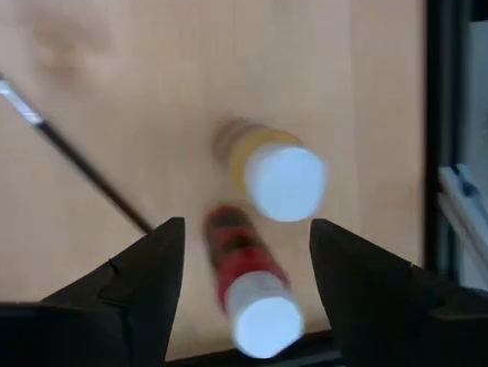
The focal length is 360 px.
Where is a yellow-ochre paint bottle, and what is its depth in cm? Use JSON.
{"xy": [278, 171], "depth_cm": 12.7}
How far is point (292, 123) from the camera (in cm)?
22.3
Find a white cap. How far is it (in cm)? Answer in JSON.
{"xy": [262, 309], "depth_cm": 13.7}
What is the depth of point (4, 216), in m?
0.21
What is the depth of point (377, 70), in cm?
22.4
